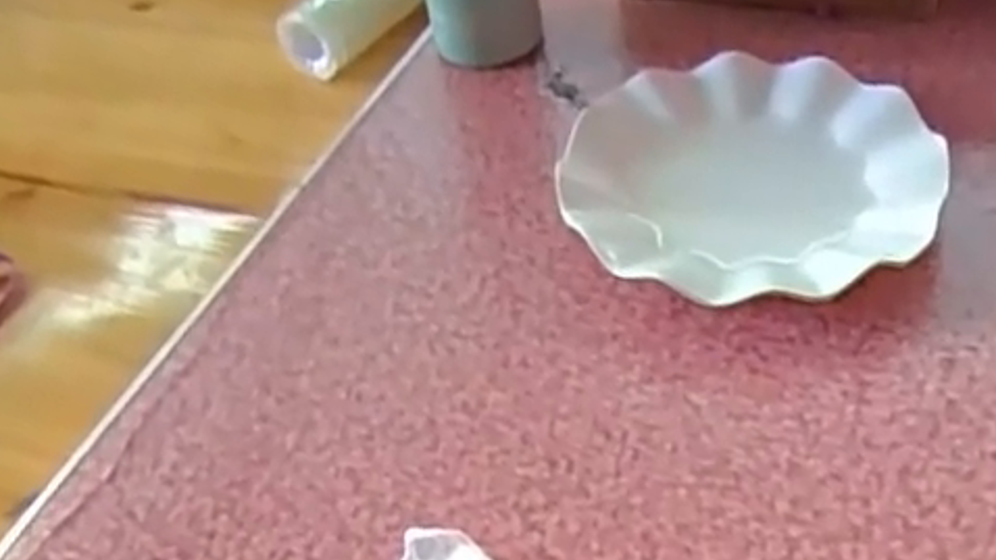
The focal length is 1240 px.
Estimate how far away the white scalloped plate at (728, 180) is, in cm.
61.7
